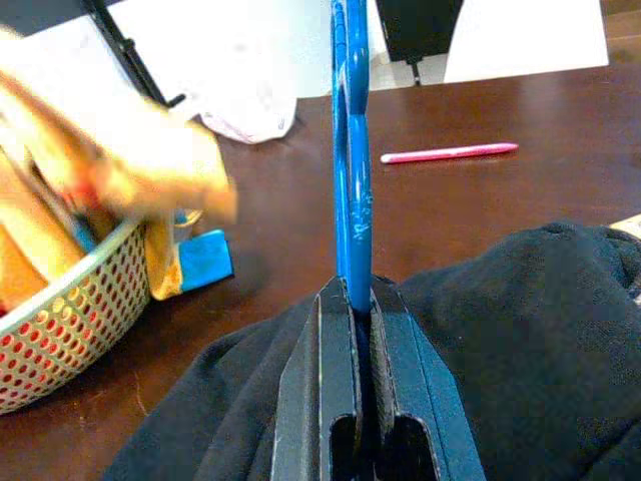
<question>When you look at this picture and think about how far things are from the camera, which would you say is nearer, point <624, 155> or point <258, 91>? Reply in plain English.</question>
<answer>Point <624, 155> is closer.</answer>
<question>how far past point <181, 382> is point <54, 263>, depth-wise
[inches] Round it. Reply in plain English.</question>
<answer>Something like 2 in.</answer>
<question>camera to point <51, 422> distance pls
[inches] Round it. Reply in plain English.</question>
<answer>Estimated at 12 in.</answer>
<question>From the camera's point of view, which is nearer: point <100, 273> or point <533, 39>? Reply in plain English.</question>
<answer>Point <100, 273>, I think.</answer>
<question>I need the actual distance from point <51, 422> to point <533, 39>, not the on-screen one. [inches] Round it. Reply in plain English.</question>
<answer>Roughly 38 in.</answer>
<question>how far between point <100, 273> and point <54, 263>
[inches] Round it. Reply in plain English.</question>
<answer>Around 1 in, point to point.</answer>
